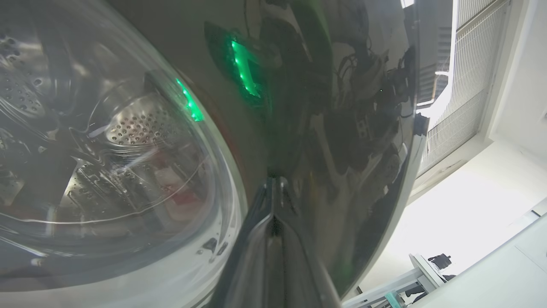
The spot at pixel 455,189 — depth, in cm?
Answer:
The depth is 226.6 centimeters.
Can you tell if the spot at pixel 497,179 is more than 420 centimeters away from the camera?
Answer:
No
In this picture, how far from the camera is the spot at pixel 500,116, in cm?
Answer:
Approximately 208.3 centimeters.
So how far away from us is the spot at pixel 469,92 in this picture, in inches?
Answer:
The spot at pixel 469,92 sits about 74.2 inches away.
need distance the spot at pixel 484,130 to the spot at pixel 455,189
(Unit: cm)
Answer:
The distance is about 83.4 centimeters.
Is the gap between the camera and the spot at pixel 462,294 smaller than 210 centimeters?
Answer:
Yes
